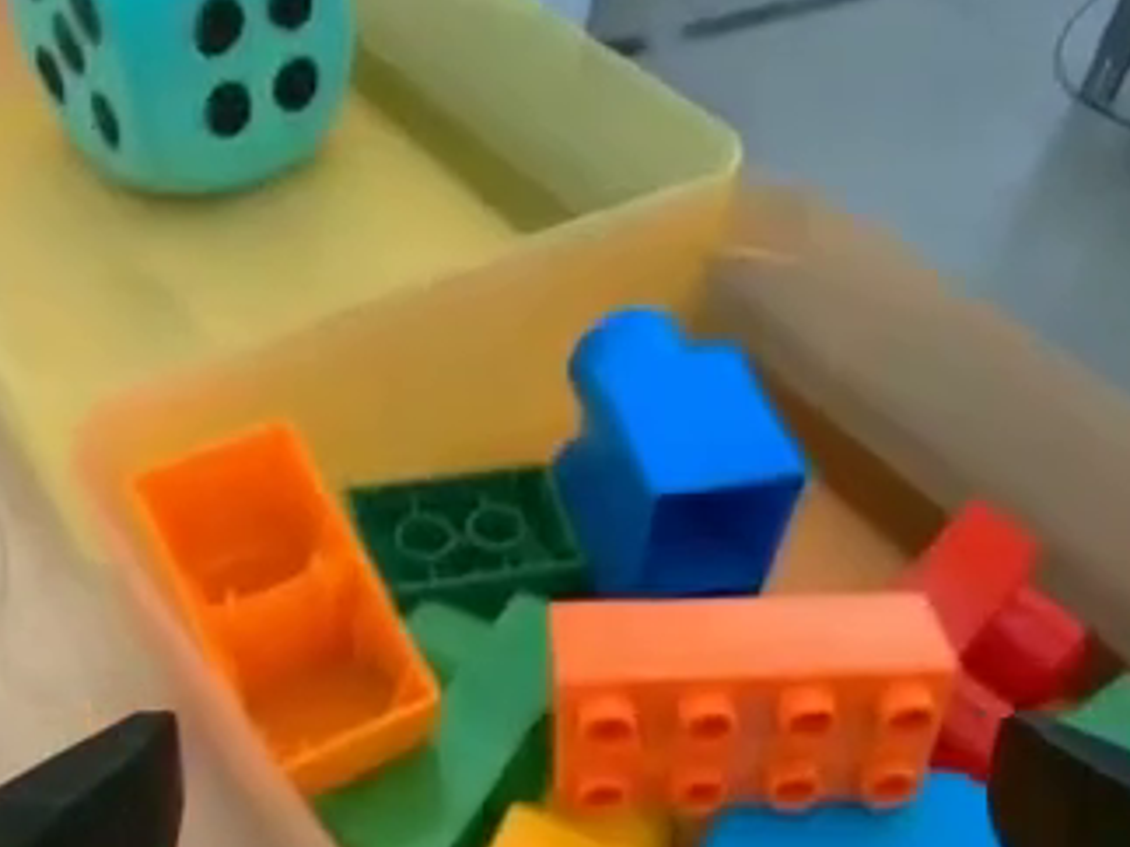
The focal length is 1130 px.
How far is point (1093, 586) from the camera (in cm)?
24.9
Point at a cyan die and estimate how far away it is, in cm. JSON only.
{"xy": [183, 26], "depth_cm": 31.7}
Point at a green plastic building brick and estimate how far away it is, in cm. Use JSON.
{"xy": [470, 540], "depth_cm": 25.0}
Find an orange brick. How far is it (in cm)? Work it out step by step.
Position in the image: (767, 698)
Edge pixels: (558, 710), (947, 698)
Size in the image = √((947 − 558)² + (710 − 698)²) = 389 px
Actual size ≈ 6.2 cm
Depth = focal length × actual size ÷ size in the image = 1130 × 6.2 ÷ 389 = 18.0 cm
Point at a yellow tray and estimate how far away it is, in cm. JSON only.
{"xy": [509, 145], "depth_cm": 35.7}
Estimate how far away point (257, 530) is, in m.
0.214
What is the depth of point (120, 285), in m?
0.333
